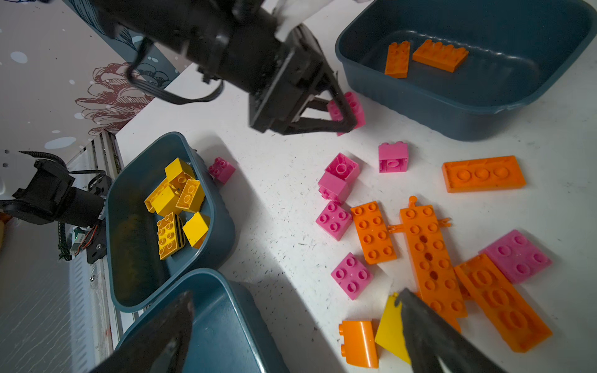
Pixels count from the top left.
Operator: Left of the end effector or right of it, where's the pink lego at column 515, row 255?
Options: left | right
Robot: right
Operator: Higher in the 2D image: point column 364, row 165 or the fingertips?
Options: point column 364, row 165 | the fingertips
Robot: point column 364, row 165
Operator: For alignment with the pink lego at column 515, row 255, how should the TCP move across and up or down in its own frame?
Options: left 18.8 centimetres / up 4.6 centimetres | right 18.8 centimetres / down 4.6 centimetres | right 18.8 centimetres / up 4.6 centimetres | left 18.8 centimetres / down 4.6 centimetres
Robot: right 18.8 centimetres / down 4.6 centimetres
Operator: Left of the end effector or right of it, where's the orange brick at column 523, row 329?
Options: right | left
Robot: right
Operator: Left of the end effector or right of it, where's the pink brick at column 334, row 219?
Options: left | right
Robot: right
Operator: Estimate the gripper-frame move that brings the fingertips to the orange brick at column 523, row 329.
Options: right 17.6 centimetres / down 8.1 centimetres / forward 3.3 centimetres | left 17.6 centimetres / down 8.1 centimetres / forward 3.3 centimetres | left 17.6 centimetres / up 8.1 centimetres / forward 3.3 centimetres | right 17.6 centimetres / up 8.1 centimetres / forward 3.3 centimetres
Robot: right 17.6 centimetres / down 8.1 centimetres / forward 3.3 centimetres
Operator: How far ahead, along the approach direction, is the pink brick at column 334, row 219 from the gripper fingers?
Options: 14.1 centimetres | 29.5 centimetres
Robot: 14.1 centimetres
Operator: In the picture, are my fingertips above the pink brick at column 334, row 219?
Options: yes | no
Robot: no
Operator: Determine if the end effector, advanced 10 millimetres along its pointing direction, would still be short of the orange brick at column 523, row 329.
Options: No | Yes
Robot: Yes
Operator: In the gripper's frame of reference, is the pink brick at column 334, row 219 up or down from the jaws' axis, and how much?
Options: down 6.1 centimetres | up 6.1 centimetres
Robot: down 6.1 centimetres
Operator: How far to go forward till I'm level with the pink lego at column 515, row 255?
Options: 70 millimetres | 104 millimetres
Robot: 70 millimetres
